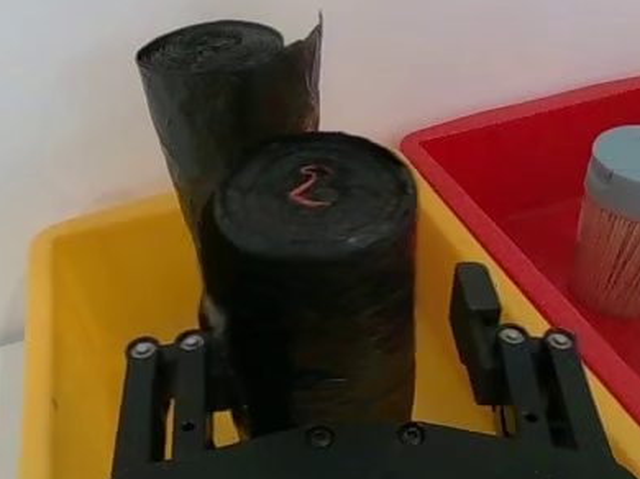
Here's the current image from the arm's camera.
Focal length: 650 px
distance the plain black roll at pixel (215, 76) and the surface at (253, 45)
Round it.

Roughly 2 cm

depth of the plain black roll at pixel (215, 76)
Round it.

Roughly 19 cm

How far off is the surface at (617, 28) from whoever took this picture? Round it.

Roughly 36 cm

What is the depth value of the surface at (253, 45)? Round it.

Roughly 21 cm

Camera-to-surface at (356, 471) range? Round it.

Roughly 11 cm

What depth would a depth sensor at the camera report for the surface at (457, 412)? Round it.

Roughly 28 cm

